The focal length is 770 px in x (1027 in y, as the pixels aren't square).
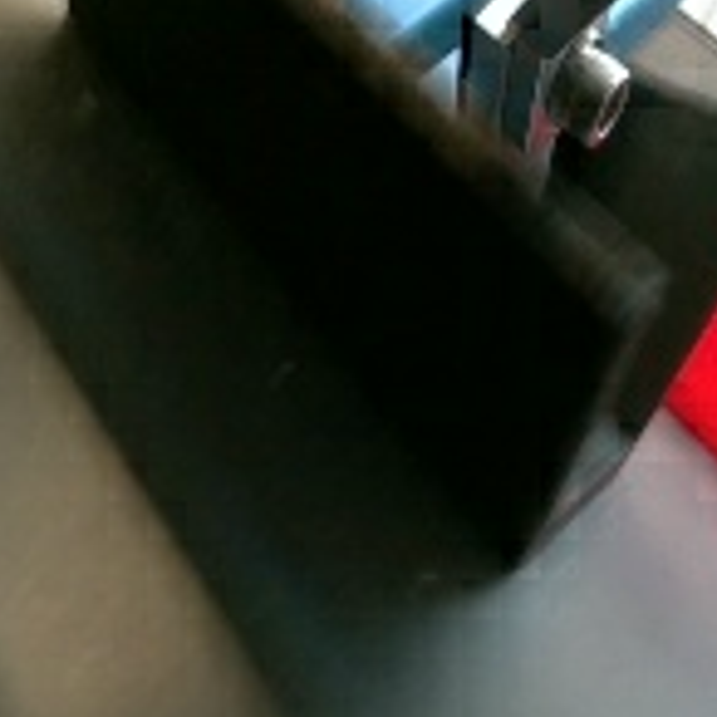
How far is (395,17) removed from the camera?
0.457 ft

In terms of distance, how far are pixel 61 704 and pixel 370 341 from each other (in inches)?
2.52

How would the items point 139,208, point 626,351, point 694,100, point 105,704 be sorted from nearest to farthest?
point 105,704 < point 626,351 < point 139,208 < point 694,100

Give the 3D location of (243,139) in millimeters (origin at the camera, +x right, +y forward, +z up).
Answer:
(-18, 115, 25)

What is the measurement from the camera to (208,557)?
74 millimetres

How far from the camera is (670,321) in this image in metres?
0.166

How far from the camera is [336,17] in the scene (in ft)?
0.302

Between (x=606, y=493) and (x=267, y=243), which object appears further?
(x=606, y=493)

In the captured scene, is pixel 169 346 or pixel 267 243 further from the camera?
pixel 267 243

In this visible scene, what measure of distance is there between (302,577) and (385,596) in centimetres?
1.2

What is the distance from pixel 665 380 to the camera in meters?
0.167

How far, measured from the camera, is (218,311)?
108 mm

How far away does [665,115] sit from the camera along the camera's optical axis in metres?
0.164

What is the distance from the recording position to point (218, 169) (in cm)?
12.5

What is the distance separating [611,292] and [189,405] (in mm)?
47

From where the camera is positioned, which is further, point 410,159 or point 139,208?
point 139,208

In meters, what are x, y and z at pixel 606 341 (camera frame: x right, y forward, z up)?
(0.025, 0.079, 0.001)

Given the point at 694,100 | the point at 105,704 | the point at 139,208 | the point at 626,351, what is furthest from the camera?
the point at 694,100

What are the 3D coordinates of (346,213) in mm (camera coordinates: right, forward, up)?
(-2, 103, 15)

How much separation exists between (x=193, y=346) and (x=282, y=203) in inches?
0.97

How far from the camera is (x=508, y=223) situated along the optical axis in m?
0.082

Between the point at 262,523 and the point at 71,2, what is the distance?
0.101 meters

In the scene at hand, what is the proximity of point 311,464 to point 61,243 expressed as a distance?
3.7cm
